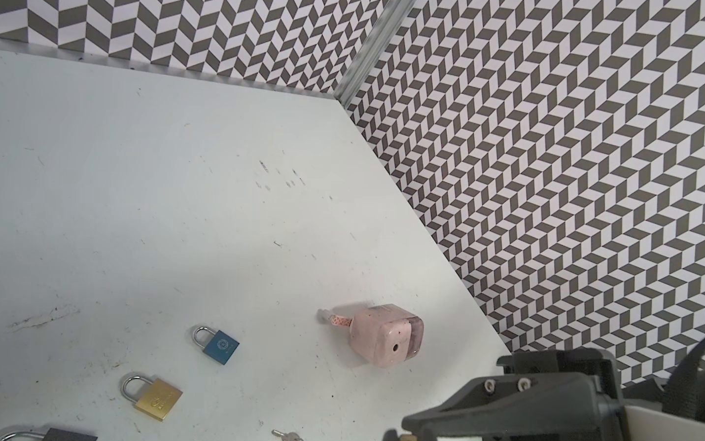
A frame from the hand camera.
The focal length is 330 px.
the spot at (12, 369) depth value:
266 mm
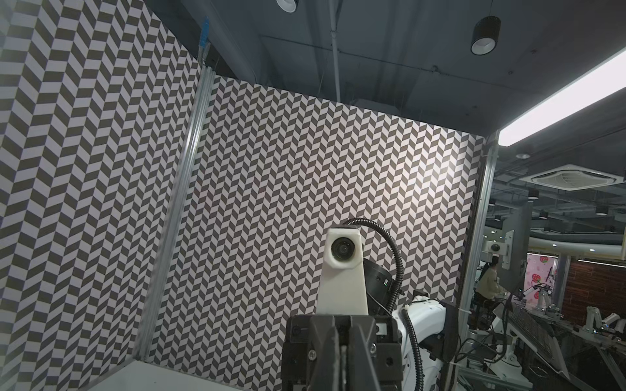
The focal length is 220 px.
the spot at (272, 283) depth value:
753 mm
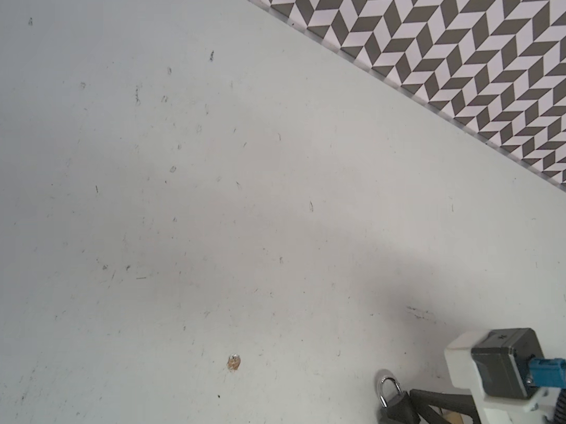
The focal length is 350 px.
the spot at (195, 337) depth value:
257 mm
